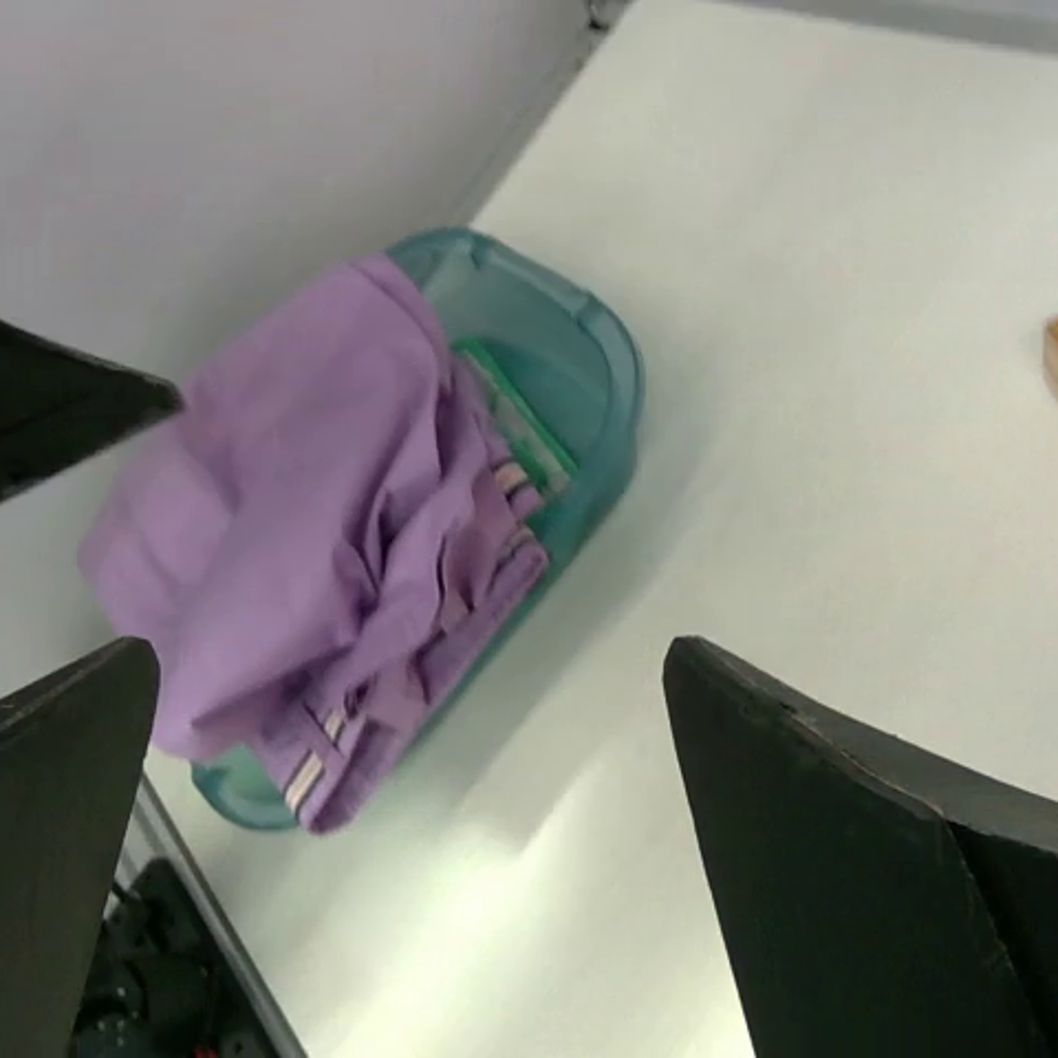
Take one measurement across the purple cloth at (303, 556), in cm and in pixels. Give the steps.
Physical size ≈ 26.1 cm
Opposite edges: (157, 744), (456, 362)
Size in pixels = sqrt((456 - 157)^2 + (744 - 362)^2) = 485 px
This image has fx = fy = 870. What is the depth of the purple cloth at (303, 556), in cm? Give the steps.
Distance = focal length * physical size / size in pixels = 870 * 26.1 / 485 = 46.8 cm
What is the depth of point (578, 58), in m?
0.691
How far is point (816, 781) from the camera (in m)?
0.094
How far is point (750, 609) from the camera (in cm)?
45.3
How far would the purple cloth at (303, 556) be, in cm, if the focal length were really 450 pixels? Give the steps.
Distance = focal length * physical size / size in pixels = 450 * 26.1 / 485 = 24.2 cm
